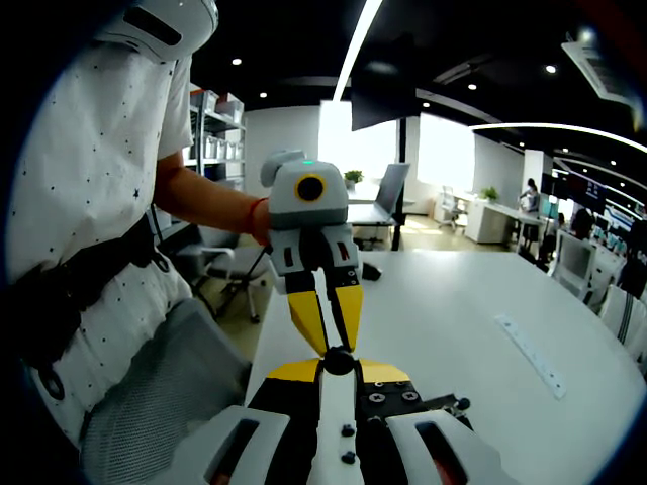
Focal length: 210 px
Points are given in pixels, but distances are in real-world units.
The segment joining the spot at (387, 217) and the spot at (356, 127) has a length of 60cm.
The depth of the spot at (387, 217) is 85cm.
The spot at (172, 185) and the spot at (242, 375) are 34cm apart.
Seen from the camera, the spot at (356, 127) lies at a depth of 103cm.
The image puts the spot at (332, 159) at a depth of 410cm.
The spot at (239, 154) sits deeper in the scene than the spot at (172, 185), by 244cm.
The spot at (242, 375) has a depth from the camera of 31cm.
